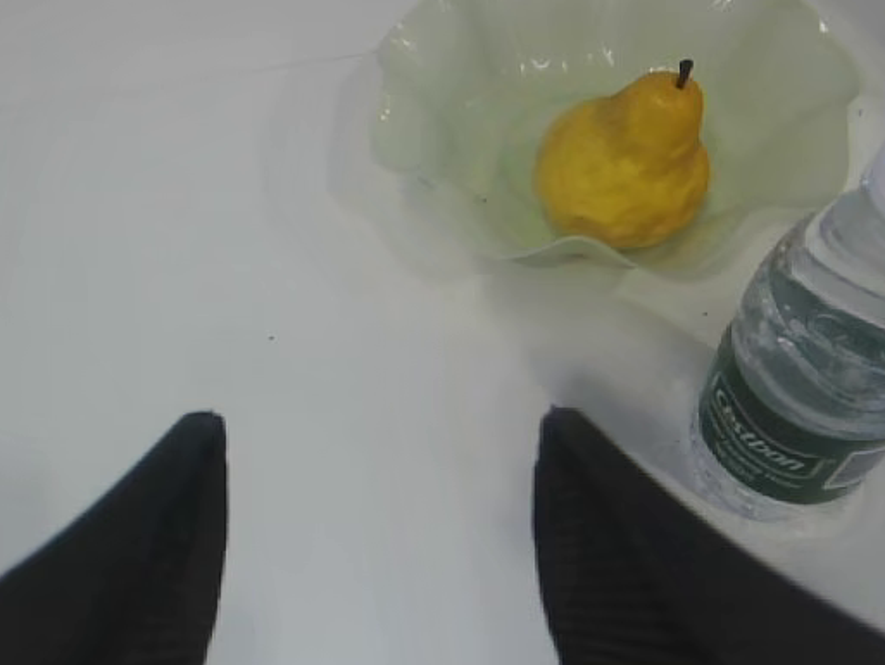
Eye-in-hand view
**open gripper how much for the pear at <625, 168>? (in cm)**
roughly 7.0 cm

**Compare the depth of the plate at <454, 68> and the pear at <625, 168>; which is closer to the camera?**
That would be the pear.

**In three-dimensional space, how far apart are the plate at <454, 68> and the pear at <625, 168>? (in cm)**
It's about 13.1 cm.

